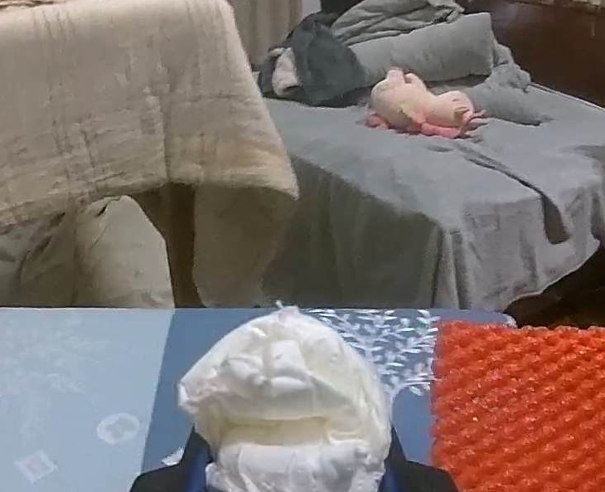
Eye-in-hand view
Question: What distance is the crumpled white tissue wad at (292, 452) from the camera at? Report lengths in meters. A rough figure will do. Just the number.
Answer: 0.09

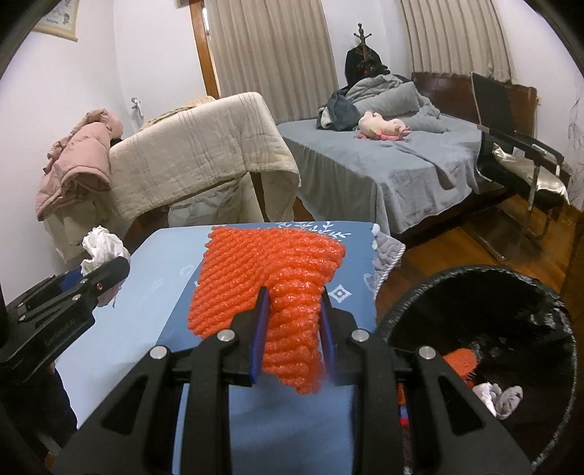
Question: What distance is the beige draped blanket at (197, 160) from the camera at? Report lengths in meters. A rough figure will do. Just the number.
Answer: 0.65

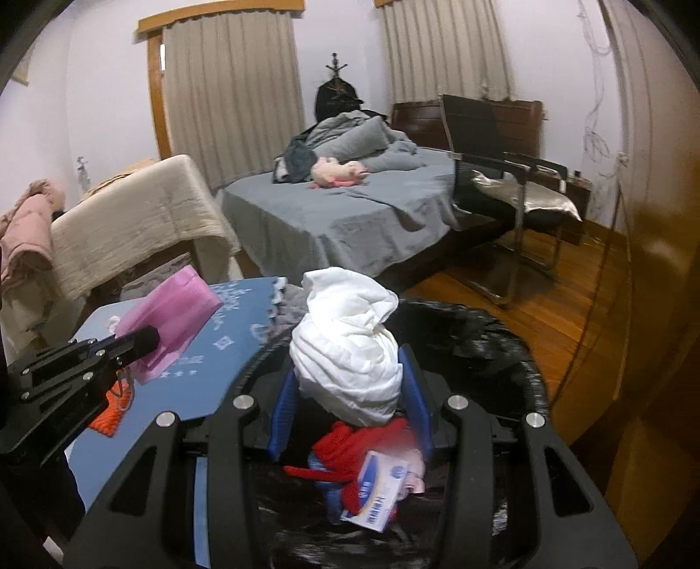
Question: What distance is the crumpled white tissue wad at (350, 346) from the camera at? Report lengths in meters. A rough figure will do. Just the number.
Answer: 0.10

